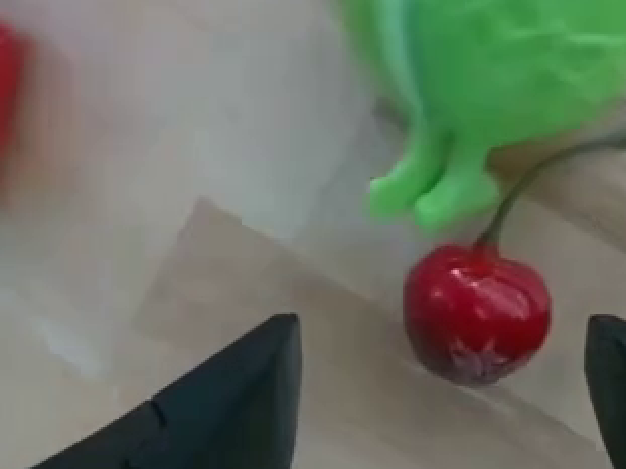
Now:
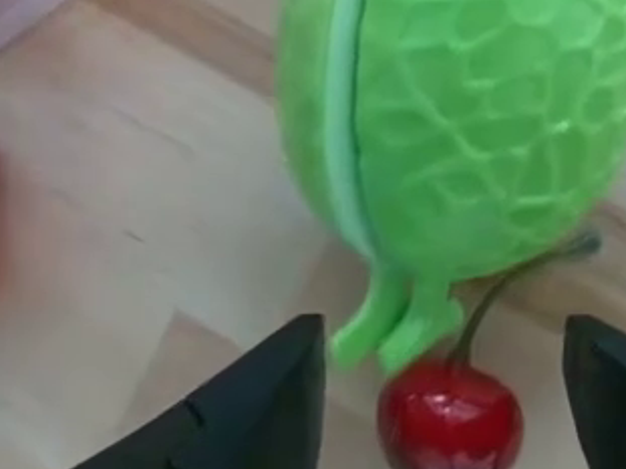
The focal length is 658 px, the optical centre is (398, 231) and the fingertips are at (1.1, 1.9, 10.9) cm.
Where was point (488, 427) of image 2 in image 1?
[514, 316]
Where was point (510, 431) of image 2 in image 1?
[537, 321]
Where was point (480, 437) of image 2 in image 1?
[505, 326]
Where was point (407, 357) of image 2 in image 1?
[443, 217]
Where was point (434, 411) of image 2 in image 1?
[461, 286]
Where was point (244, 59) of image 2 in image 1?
out of view
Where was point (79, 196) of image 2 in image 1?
[112, 78]
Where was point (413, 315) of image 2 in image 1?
[450, 179]
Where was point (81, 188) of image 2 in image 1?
[114, 73]
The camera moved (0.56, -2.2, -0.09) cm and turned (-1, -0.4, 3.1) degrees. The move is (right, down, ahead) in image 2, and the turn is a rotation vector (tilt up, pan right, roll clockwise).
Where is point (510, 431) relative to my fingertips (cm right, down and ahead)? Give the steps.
Same point in image 1: (537, 321)
Lens distortion: small
Without the rotation = (537, 321) rotated by (1, 0.4, -3.1) degrees = (546, 302)
Parallax in y = 302 - 431 = -129 px
Pixels from centre = 302 - 231 = 71 px
Depth = (focal length * move down - pixels from centre * move ahead) / parallax = (658 * (-2.2) - 71 * (-0.09)) / (-129) = (-1447.6 - (-6.39)) / (-129) = -1441.21 / (-129) = 11.2 cm
Right of the camera = (x - centre x) * depth / focal length = (510 - 398) * 11.2 / 658 = 1.9 cm
Down from the camera = (y - centre y) * depth / focal length = (431 - 231) * 11.2 / 658 = 3.4 cm
From the fingertips = (right, down, depth) - fingertips = (1.9, 3.4, 11.2) - (1.1, 1.9, 10.9) = (0.8, 1.5, 0.3) cm
Between the fingers? maybe
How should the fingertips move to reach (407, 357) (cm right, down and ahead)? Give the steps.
Same point in image 1: (443, 217)
Lens distortion: small
Without the rotation = (443, 217) rotated by (1, 0.4, -3.1) degrees = (447, 203)
Parallax in y = 203 - 357 = -154 px
Pixels from centre = 203 - 231 = -28 px
Depth = (focal length * move down - pixels from centre * move ahead) / parallax = (658 * (-2.2) - (-28) * (-0.09)) / (-154) = (-1447.6 - 2.52) / (-154) = -1450.12 / (-154) = 9.4 cm
Right of the camera = (x - centre x) * depth / focal length = (407 - 398) * 9.4 / 658 = 0.1 cm
Down from the camera = (y - centre y) * depth / focal length = (357 - 231) * 9.4 / 658 = 1.8 cm
From the fingertips = (right, down, depth) - fingertips = (0.1, 1.8, 9.4) - (1.1, 1.9, 10.9) = (-1.0, -0.1, -1.5) cm
Between the fingers? yes
